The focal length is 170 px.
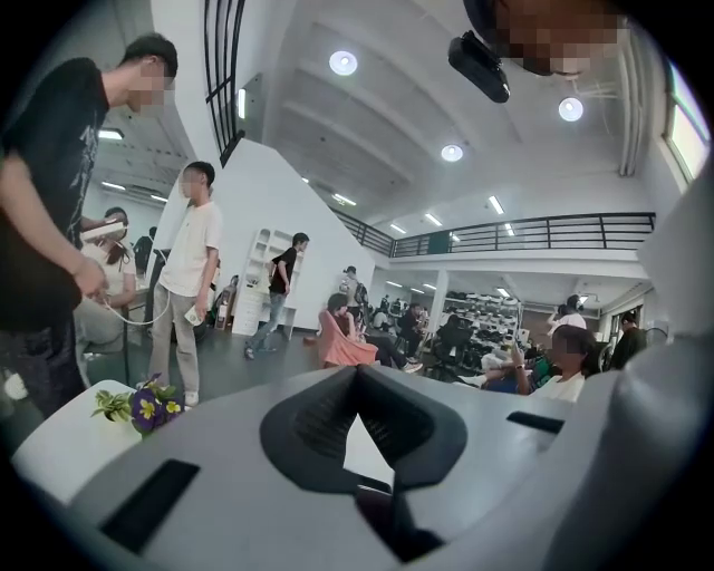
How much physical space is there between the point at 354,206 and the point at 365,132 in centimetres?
379.1

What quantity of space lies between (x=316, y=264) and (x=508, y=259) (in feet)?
14.823

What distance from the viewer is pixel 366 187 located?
7026 millimetres

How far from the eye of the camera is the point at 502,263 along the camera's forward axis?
330.5 cm

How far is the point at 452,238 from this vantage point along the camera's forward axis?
4856 millimetres

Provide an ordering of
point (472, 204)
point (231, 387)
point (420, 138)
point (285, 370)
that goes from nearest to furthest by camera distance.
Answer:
point (231, 387) → point (285, 370) → point (420, 138) → point (472, 204)

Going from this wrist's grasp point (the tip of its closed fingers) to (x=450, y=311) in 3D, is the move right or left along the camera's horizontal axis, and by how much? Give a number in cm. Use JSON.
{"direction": "right", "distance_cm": 261.6}

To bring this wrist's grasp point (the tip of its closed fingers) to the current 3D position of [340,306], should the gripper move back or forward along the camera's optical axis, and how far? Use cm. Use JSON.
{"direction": "forward", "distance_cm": 186.1}

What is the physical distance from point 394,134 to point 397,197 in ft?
9.865

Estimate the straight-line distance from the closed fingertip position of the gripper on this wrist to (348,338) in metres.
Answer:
1.759

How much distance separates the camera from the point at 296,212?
337.8 centimetres

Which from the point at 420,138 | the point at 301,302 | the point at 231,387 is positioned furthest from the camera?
the point at 420,138

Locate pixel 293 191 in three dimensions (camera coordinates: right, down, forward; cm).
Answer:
(-133.3, -196.0, 332.6)

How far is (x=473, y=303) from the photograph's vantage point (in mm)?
3764

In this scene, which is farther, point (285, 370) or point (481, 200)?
point (481, 200)

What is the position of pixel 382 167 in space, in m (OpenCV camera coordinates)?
(1.050, -4.404, 5.823)

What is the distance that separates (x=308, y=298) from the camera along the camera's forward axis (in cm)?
360.1

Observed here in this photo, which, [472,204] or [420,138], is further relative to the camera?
[472,204]

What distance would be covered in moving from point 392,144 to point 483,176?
332.9cm

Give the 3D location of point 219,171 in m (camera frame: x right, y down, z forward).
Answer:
(-2.643, -2.140, 2.409)

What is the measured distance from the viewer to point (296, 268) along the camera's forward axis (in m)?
3.404

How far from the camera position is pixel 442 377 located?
2759 millimetres

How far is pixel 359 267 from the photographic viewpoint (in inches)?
172.54

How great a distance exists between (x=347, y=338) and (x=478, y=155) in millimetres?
6300

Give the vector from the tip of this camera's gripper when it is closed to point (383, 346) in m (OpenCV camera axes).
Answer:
(0.343, 0.767, 1.907)

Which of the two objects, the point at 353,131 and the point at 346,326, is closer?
the point at 346,326

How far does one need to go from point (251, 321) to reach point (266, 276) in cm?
90.7
